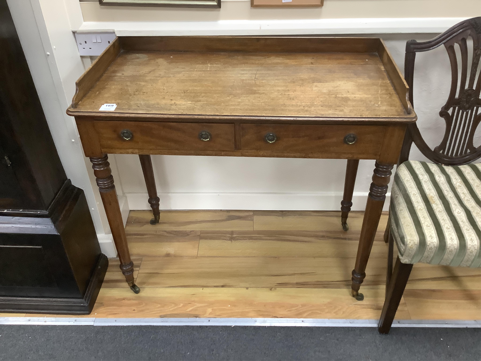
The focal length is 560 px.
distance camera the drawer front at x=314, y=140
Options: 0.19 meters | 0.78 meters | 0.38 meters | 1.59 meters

1.59 meters

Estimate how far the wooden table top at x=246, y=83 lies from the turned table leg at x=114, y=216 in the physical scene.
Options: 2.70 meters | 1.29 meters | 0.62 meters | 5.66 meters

0.62 meters

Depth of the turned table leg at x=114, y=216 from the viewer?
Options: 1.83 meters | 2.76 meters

1.83 meters

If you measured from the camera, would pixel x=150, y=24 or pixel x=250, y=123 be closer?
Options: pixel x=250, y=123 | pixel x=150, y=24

pixel x=250, y=123

